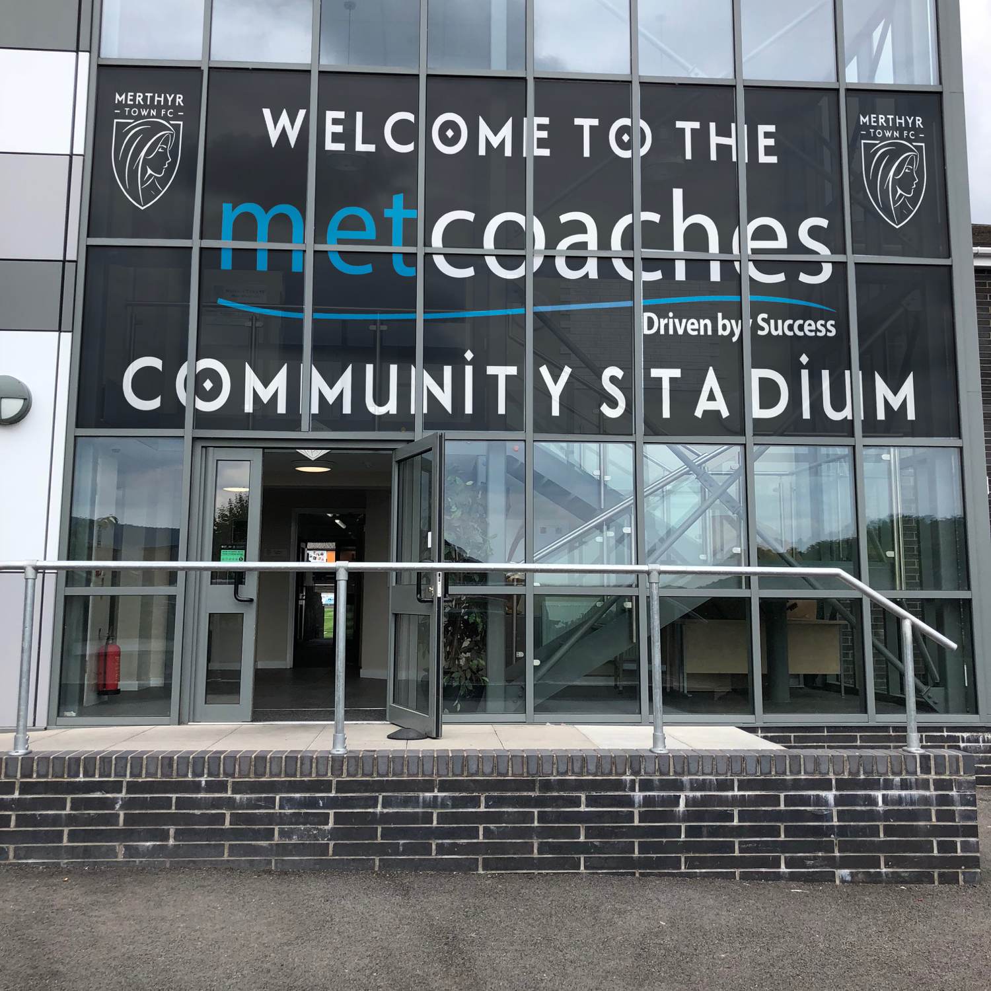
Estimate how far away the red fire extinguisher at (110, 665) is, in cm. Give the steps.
Edges: (109, 636), (108, 695)
Physical size ≈ 37.9 cm
Size in the image = √((109 − 108)² + (695 − 636)²) = 59 px
Focal length ≈ 930 px
Distance from the camera = focal length × physical size / size in the image = 930 × 37.9 / 59 = 597.4 cm
